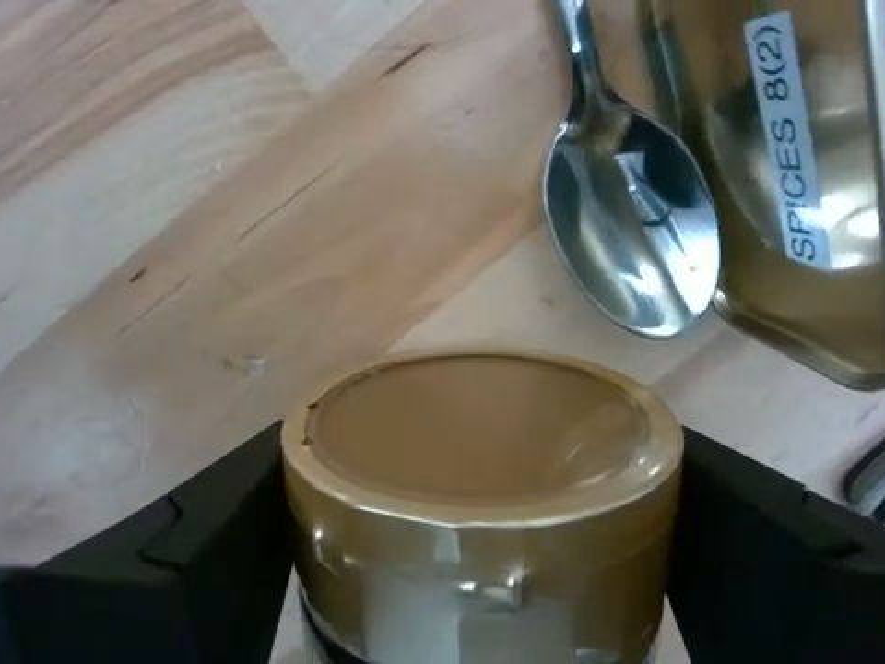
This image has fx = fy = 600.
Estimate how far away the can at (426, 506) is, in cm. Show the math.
Real size ~ 4.9 cm
Edge pixels: (290, 506), (675, 506)
Size in pixels = 675 - 290 = 385 px
Distance from the camera = focal length * real size / size in pixels = 600 * 4.9 / 385 = 7.6 cm
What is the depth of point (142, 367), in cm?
10.8
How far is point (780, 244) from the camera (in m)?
0.087
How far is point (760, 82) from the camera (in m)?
0.080
